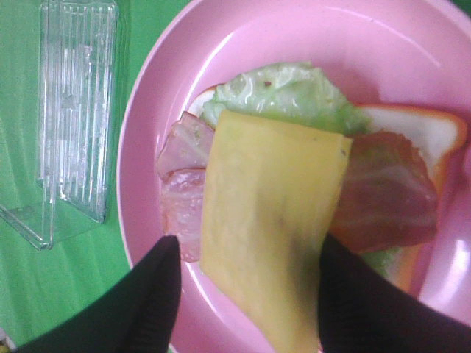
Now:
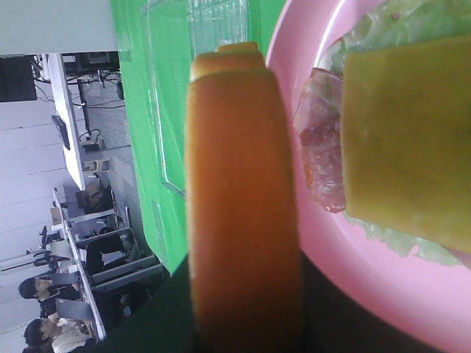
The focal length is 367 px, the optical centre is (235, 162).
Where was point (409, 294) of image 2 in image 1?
[249, 344]
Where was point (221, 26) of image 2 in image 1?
[83, 26]
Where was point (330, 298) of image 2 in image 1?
on the gripper
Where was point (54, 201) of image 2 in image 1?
out of view
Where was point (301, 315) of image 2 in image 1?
on the gripper
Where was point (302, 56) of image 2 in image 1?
[173, 91]
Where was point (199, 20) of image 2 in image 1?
[55, 10]
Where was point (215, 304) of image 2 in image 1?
moved
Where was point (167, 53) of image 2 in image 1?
[9, 37]
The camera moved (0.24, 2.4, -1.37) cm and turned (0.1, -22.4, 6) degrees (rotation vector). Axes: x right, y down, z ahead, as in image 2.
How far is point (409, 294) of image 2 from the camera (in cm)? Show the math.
Same point in image 1: (249, 344)
Lens distortion: small
Corrected for the turn = (249, 344) rotated by (-0.1, 22.4, -6) degrees = (425, 354)
Parallax in y = 354 - 294 = 60 px
Pixels from centre = 354 - 162 = 192 px
Depth = (focal length * move down - pixels from centre * move ahead) / parallax = (367 * 2.4 - 192 * (-1.37)) / 60 = (880.8 - (-263.04)) / 60 = 1143.84 / 60 = 19.1 cm
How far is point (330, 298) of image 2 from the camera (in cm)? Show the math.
Same point in image 1: it moves with the camera, so can't triangulate
Depth by eye: about 7.8 cm
